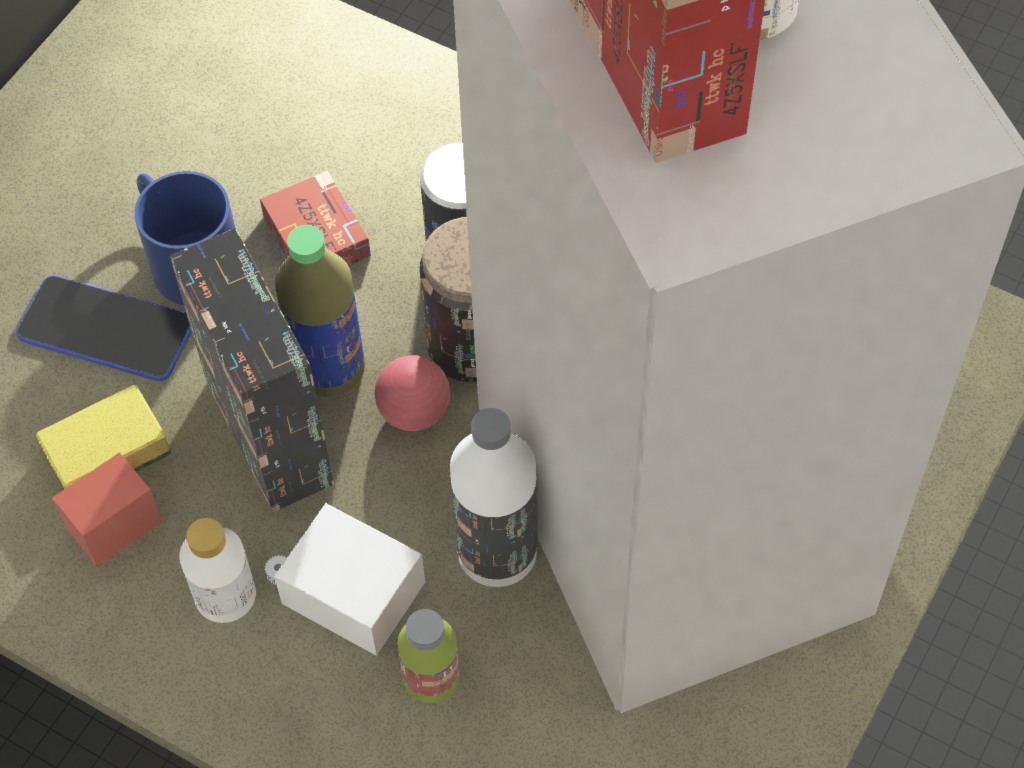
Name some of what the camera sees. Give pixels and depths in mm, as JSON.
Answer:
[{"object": "bottle", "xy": [428, 657], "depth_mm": 1552}, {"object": "block", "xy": [108, 509], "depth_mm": 1648}]

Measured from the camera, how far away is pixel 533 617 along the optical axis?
1657 mm

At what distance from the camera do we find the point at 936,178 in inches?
43.71

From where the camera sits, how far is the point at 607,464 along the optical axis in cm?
132.8

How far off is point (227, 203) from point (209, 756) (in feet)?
1.625

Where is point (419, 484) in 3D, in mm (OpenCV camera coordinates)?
(-81, 88, 1724)

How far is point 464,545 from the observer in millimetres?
1630

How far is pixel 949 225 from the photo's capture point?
1.139 metres

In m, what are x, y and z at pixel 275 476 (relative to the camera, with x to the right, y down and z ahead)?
(-0.200, 0.078, 1.664)

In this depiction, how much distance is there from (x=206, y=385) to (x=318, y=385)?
0.107 metres

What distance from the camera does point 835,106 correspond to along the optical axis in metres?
1.138

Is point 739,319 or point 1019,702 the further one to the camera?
point 1019,702

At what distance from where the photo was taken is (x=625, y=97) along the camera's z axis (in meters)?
1.134

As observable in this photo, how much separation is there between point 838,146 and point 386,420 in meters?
0.695

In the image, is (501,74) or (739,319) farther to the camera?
(501,74)

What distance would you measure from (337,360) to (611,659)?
373mm

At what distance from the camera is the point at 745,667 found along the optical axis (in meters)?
1.631

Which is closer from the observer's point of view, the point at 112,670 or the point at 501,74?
the point at 501,74
